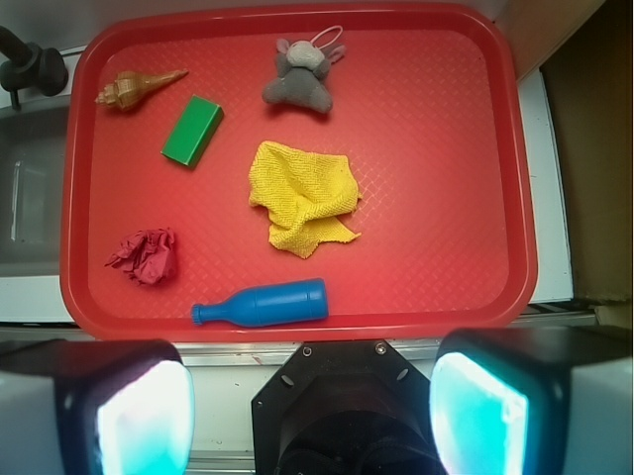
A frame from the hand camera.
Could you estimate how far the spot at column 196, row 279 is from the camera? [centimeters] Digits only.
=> 28.7
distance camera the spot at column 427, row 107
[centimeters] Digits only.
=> 29.5
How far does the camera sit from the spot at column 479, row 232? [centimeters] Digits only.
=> 28.5
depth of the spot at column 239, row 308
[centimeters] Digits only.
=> 26.0
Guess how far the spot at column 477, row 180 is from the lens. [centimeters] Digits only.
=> 28.9
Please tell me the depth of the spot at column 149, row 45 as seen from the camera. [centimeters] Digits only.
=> 31.0
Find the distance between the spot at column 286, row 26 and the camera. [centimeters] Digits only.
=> 30.1
